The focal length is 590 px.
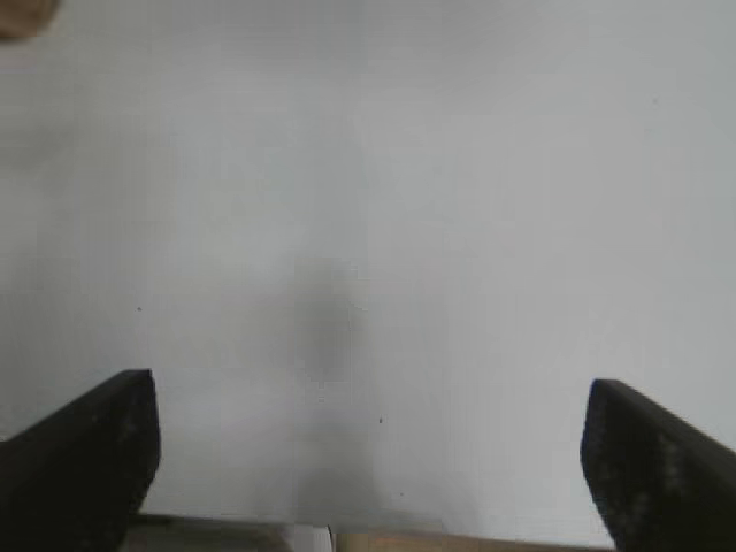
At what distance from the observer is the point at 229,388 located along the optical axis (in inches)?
10.61

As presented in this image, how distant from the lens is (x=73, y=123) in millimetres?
289

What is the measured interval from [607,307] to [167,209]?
0.213 meters

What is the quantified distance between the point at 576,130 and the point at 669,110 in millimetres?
46

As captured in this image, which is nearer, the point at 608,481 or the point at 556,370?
the point at 608,481

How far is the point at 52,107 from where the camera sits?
28.9 cm

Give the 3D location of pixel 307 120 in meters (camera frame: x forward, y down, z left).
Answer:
(0.292, -0.075, 0.033)

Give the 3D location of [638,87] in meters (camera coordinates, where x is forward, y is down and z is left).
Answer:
(0.287, -0.090, -0.129)

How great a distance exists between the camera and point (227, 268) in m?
0.276

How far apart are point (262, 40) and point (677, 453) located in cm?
26.9

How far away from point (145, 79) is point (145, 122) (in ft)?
0.070

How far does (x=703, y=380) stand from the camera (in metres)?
0.274

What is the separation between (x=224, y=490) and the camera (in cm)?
26.6

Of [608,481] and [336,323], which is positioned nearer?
[608,481]

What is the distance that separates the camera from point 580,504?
266mm

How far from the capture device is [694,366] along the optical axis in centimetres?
27.4

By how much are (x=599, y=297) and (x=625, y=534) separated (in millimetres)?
185

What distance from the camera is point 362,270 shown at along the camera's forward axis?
0.276 metres

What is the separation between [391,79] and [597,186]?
0.371 ft

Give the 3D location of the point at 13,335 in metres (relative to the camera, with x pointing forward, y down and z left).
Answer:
(0.271, 0.029, 0.166)
